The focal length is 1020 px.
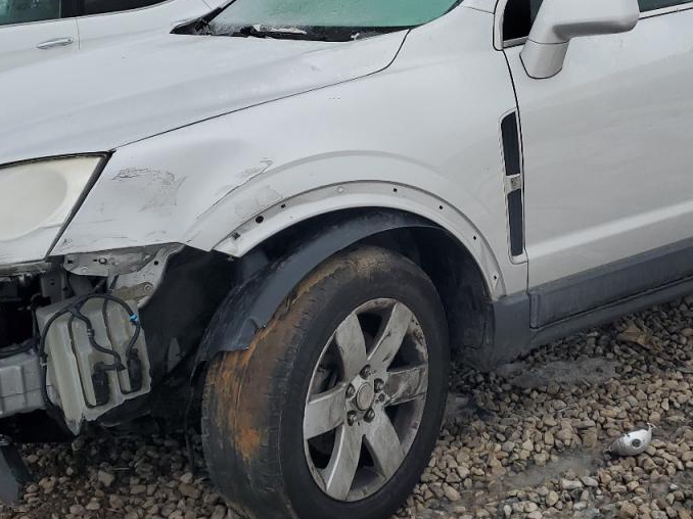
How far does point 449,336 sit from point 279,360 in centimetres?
73

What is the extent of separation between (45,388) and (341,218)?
2.77 feet

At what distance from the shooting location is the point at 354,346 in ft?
8.95

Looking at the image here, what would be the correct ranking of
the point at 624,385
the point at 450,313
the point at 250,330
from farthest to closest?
the point at 624,385
the point at 450,313
the point at 250,330

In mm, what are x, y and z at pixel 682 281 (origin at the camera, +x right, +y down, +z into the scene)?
(1185, 80, 3544)

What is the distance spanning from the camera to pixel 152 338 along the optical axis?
104 inches

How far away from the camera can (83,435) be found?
2.81m

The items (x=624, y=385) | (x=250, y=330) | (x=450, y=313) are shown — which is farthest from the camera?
(x=624, y=385)

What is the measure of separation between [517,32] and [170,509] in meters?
1.79

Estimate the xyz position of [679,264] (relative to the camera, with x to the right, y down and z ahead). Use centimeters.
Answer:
(115, 2, 347)

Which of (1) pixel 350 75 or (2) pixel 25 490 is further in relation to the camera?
(2) pixel 25 490

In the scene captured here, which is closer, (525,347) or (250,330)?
(250,330)

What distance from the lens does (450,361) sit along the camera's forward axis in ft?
10.4

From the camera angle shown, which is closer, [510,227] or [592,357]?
[510,227]

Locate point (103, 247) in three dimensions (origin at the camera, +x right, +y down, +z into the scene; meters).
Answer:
(-0.56, -0.03, 2.45)

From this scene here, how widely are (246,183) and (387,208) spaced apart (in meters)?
0.45

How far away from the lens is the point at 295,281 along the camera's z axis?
260 cm

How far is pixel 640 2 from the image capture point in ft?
10.8

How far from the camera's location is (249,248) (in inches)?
101

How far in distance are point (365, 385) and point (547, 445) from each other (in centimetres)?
93

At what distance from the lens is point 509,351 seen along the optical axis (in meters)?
3.13

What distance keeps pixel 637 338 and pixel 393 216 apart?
186 cm

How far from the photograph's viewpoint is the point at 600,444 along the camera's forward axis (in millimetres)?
3423
